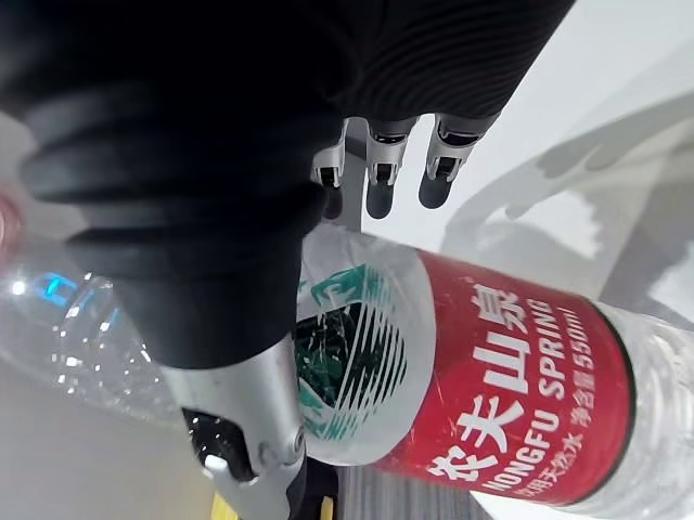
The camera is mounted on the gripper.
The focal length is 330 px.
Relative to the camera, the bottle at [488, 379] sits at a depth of 3 in.
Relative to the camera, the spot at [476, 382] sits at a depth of 3 in.
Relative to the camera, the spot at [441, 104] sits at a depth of 3 in.
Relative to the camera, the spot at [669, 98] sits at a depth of 5 in.
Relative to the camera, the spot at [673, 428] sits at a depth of 4 in.
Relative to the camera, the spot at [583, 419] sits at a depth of 4 in.
